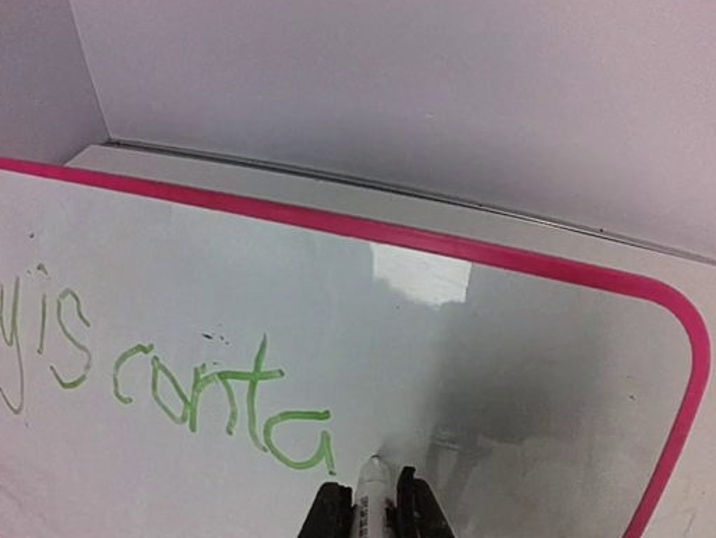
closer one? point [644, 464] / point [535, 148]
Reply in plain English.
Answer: I'd say point [644, 464].
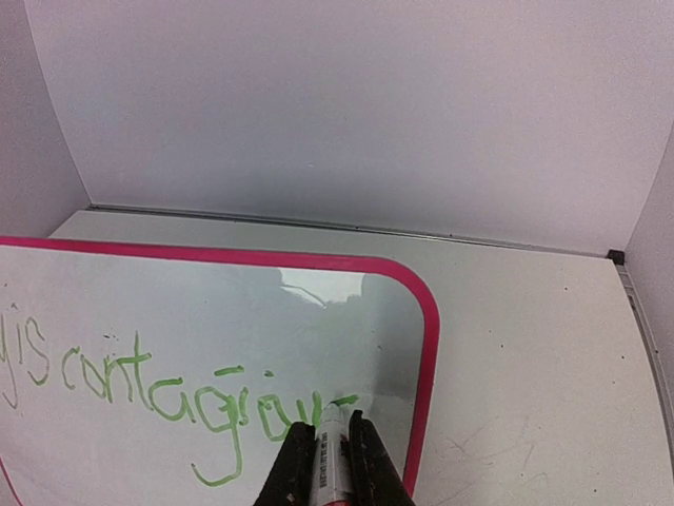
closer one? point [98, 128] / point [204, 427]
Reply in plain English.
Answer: I'd say point [204, 427].
